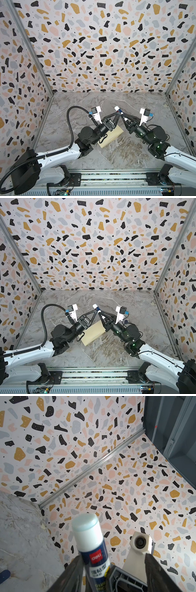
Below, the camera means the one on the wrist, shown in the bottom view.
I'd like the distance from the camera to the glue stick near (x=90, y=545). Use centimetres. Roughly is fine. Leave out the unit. 9
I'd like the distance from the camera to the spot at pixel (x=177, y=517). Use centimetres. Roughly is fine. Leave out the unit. 63
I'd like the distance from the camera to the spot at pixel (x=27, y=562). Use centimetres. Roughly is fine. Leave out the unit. 47
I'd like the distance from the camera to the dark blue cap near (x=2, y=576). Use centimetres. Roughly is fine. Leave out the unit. 35
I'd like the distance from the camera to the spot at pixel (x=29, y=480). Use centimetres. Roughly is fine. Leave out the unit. 68
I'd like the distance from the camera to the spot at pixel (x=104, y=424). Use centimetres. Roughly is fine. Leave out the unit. 66
